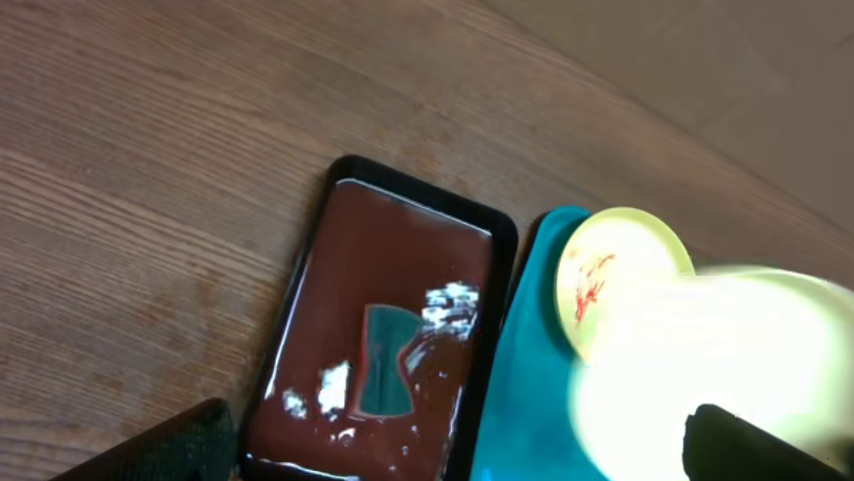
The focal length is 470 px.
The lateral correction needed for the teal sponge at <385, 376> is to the left.
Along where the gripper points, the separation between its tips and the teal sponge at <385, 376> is 25 centimetres.
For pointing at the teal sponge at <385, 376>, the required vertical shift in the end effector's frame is down.
